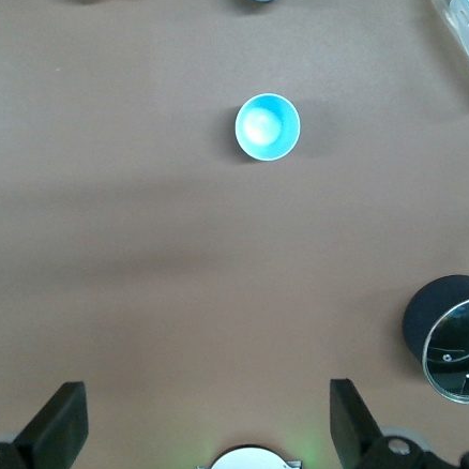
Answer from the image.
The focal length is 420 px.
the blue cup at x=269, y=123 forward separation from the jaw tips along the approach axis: 16.1 inches.
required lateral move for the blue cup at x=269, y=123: Right.
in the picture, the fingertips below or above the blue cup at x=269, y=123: Below.
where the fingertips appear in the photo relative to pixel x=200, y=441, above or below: Above.
